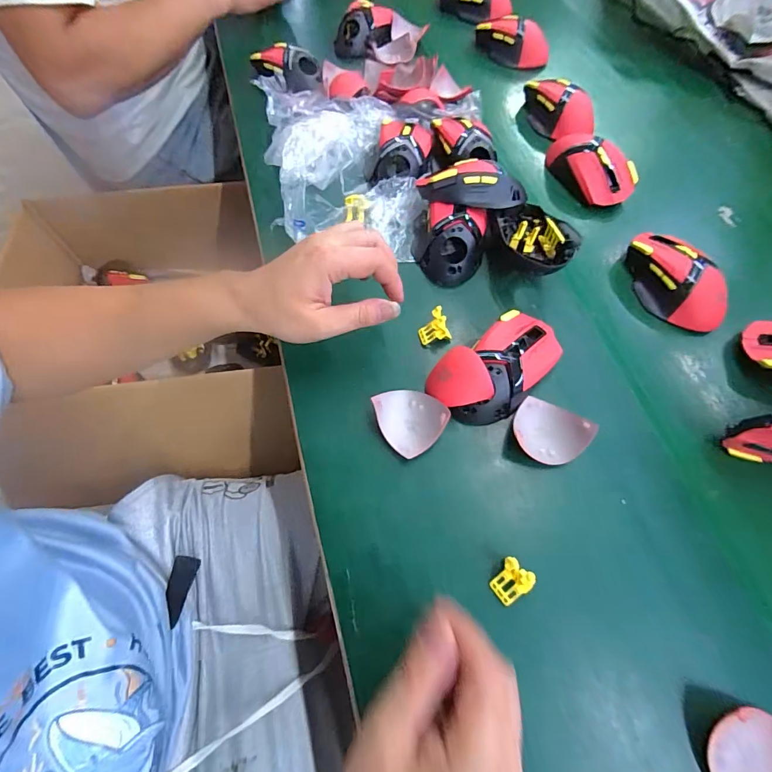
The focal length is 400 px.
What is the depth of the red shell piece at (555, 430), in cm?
34.3
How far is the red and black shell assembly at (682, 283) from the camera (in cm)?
41.0
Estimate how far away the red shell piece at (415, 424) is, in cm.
34.8
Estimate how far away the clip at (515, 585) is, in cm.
29.3
